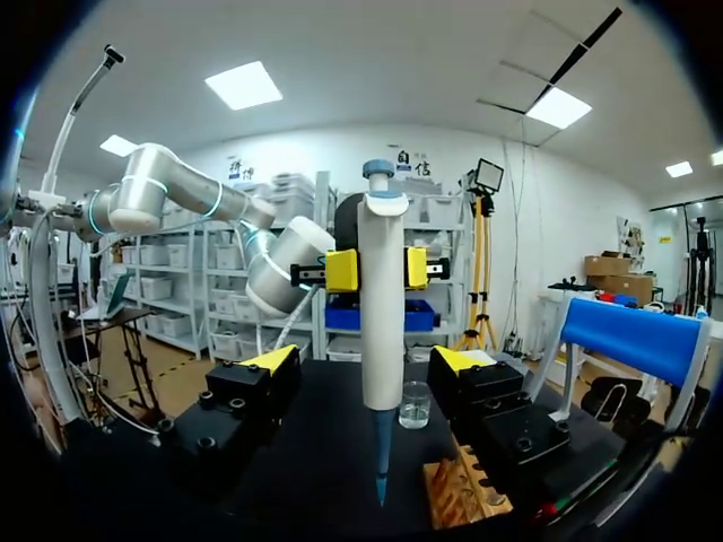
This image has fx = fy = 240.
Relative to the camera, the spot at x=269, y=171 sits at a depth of 242 cm.
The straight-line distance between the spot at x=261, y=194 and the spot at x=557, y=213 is 337 cm.
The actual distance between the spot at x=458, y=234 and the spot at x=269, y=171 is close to 214 cm.
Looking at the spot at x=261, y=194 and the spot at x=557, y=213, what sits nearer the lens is the spot at x=261, y=194.
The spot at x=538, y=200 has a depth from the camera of 227 cm.
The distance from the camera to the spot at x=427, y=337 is 220 cm.
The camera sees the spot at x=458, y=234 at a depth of 210 cm.
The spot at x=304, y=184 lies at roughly 198 cm from the camera.
